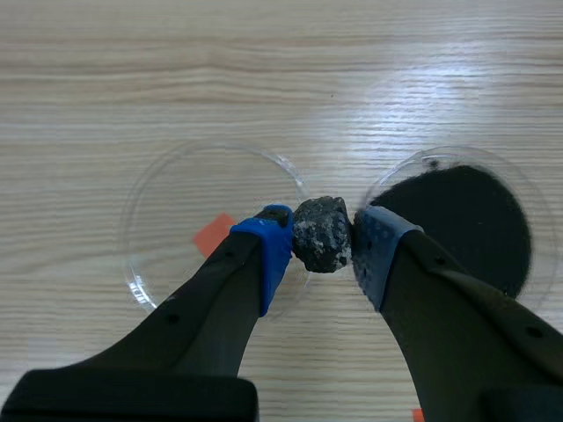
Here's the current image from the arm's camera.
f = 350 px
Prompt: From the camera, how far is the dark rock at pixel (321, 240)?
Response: The dark rock at pixel (321, 240) sits about 13.0 cm away.

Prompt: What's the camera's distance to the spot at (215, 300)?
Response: Looks like 8.1 cm.

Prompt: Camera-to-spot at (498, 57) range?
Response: It's about 17.9 cm away.

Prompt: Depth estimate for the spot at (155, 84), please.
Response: Around 17.6 cm.

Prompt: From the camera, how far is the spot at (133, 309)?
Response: I'd say 16.7 cm.

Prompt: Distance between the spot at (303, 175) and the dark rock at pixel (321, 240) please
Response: Best guess: 5.2 cm.

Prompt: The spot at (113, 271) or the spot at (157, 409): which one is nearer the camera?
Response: The nearer one is the spot at (157, 409).

